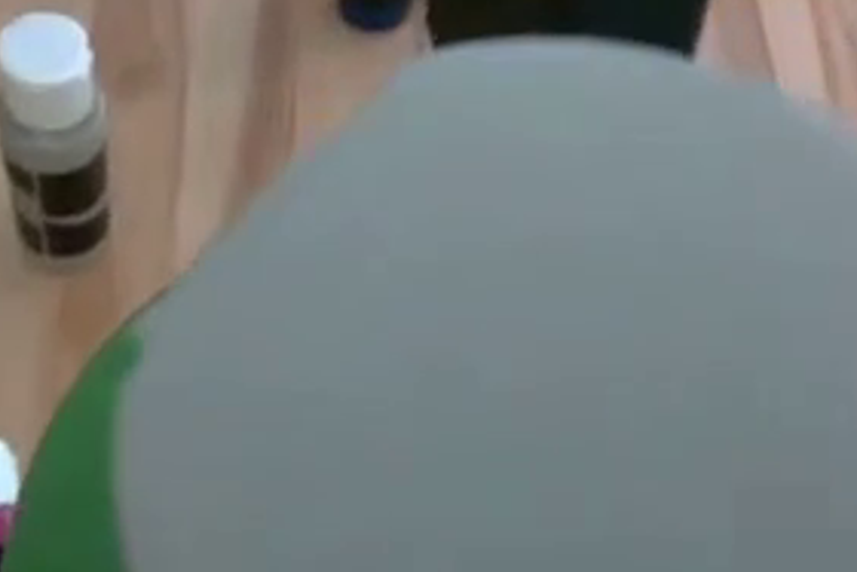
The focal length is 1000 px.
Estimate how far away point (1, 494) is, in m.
0.304
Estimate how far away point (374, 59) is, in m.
0.431
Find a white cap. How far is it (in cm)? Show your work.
Pixel: (41, 41)
Endpoints: (45, 13), (45, 130)
Size in the image = 130 - 13 = 117 px
True size: about 3.4 cm
Distance from the camera = focal length * true size / size in the image = 1000 * 3.4 / 117 = 29.1 cm
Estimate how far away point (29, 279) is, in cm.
36.4
